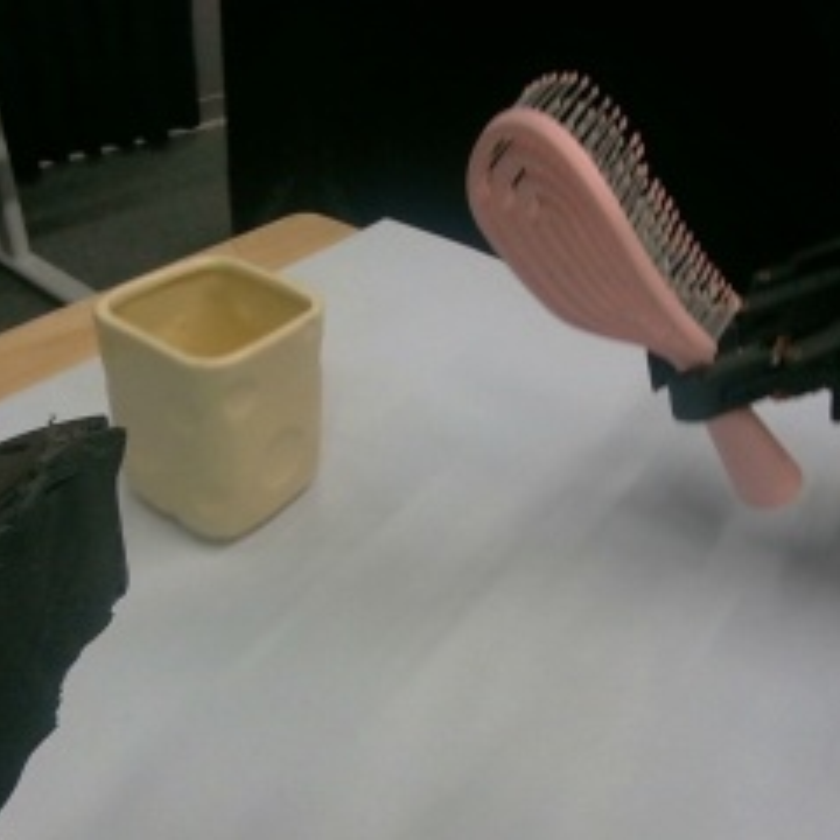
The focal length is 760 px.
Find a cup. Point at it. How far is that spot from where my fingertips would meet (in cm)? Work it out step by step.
Where the fingertips would meet: pixel (488, 470), depth ≈ 11.4 cm
Cup: pixel (208, 323), depth ≈ 39.4 cm
Ahead = object depth - fingertip depth = 39.4 - 11.4 = 28.0 cm
Right of the fingertips ≈ -12.1 cm
Down from the fingertips ≈ -5.8 cm
Total distance = sqrt(ahead^2 + right^2 + down^2) = sqrt(28.0^2 + (-12.1)^2 + (-5.8)^2) = 31.0 cm
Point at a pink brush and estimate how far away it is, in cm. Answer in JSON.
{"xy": [586, 232], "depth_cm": 25.8}
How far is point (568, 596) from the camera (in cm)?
37.2
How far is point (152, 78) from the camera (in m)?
2.372
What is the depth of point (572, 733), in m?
0.315
